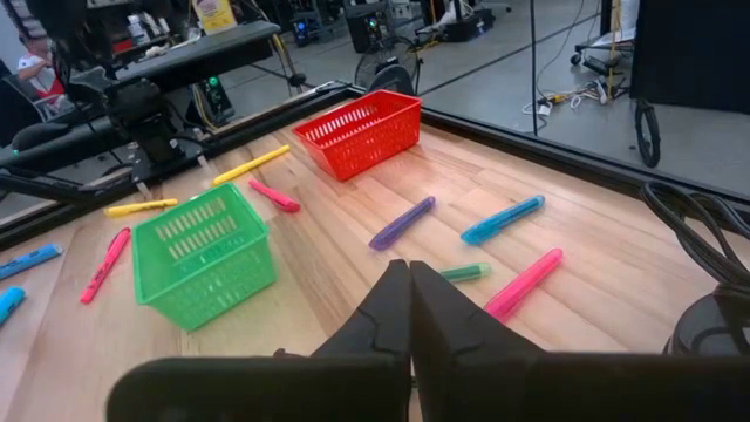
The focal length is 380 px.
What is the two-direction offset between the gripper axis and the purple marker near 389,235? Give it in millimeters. right: 6 mm, down: 89 mm
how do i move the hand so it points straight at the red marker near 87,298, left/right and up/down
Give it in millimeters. left: 323 mm, down: 175 mm
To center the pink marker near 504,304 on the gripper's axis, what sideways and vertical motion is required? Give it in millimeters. right: 81 mm, down: 94 mm
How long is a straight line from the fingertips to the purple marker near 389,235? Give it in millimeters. about 250 mm
